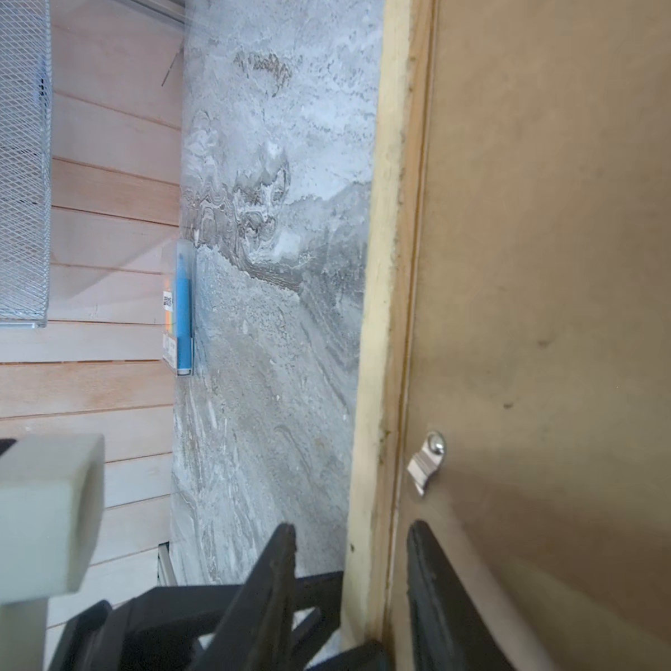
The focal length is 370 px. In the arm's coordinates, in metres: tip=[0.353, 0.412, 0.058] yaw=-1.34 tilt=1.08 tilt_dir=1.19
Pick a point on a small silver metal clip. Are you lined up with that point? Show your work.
Small silver metal clip: at (426, 462)
Where the gripper would land if lowered vertically: (431, 513)
Offset right in the image ≈ -0.001 m
Offset up in the image ≈ 0.014 m
Image right, in the arm's axes = (cos(yaw), sin(yaw)) = (cos(-1.34), sin(-1.34)) = (0.229, -0.973)
Image up, in the arm's axes = (-sin(yaw), cos(yaw)) = (0.973, 0.229)
Move = offset right × image right + offset up × image up = -0.001 × (0.229, -0.973) + 0.014 × (0.973, 0.229) = (0.013, 0.004) m
Target = tip + move = (0.353, 0.412) + (0.013, 0.004) = (0.366, 0.416) m
Distance to move = √(0.013² + 0.004²) = 0.014 m
Lined up (within 0.02 m)? 0.014 < 0.02, so yes
